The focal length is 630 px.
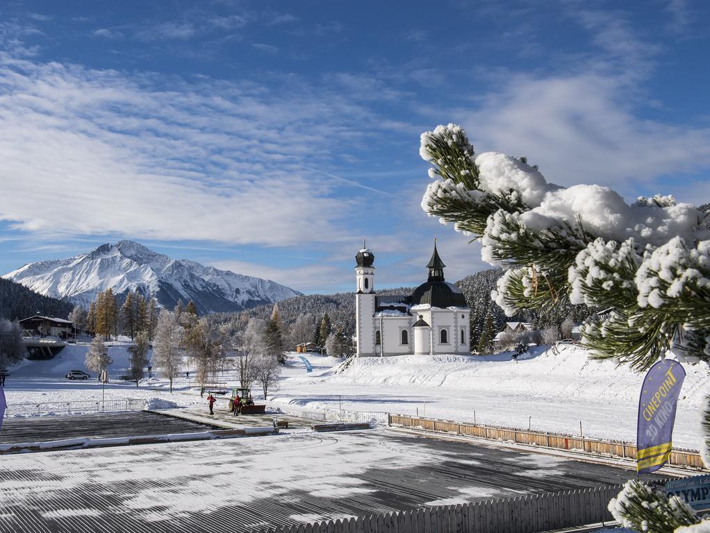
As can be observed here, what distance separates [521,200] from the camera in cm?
491

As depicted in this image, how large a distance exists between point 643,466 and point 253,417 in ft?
122

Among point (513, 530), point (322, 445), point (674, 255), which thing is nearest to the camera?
point (674, 255)

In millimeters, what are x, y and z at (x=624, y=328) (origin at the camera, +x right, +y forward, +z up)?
(2083, 4871, -481)

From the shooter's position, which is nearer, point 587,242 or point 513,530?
point 587,242

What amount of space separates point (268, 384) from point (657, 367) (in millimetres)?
58309

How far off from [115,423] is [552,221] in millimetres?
43954

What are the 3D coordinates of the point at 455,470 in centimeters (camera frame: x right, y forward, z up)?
(402, 2519, -816)

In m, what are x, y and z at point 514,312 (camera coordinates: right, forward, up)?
(1.31, 5.16, -0.38)

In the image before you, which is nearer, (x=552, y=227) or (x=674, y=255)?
(x=674, y=255)

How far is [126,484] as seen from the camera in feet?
75.5

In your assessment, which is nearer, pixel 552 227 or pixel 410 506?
pixel 552 227

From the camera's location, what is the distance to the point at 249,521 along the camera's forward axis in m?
17.9

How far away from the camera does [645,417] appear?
1303 centimetres

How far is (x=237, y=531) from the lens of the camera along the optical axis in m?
17.0

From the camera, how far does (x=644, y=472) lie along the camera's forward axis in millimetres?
13570

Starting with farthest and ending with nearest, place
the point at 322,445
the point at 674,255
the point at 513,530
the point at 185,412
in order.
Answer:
the point at 185,412 → the point at 322,445 → the point at 513,530 → the point at 674,255

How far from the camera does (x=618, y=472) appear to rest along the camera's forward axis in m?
24.5

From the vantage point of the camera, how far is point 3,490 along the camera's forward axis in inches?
874

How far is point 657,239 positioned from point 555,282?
33.3 inches

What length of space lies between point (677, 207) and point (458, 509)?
1408cm

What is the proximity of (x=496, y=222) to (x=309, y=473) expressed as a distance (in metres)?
22.3

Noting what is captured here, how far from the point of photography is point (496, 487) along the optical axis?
21875 mm
